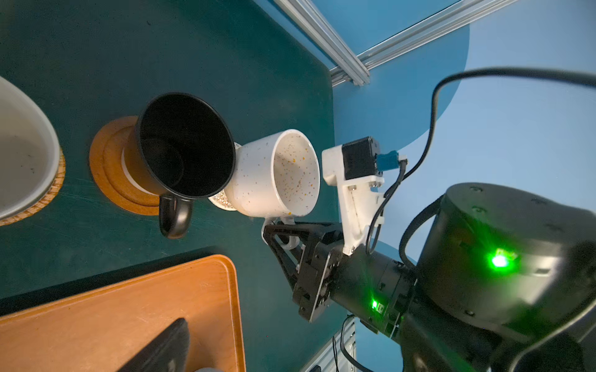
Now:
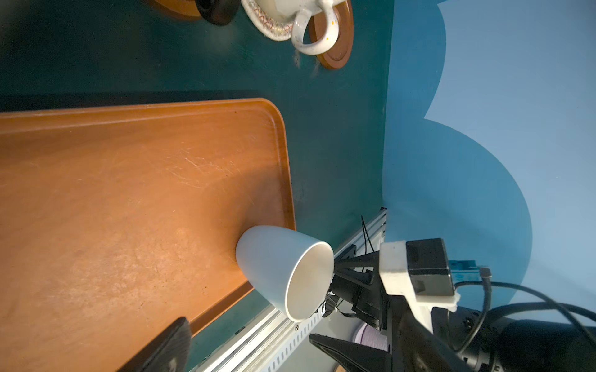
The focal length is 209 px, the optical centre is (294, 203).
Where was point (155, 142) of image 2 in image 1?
[113, 309]
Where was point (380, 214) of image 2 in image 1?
[347, 324]
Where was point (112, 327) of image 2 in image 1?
out of view
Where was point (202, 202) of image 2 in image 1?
hidden
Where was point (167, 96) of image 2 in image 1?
[132, 269]
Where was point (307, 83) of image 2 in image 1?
[260, 228]
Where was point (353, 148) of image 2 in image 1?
hidden
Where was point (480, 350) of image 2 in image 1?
moved
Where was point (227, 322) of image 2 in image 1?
out of view
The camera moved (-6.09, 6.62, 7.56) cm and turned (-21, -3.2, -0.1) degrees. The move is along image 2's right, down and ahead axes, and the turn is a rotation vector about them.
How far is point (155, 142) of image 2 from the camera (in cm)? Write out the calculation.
Same point in image 1: (113, 309)
Lens distortion: small, but non-square pixels can throw off triangulation
Depth by eye: about 18.2 cm
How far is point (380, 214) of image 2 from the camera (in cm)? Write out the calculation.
Same point in image 1: (347, 324)
Lens distortion: small, but non-square pixels can throw off triangulation
Depth by eye: about 61.6 cm
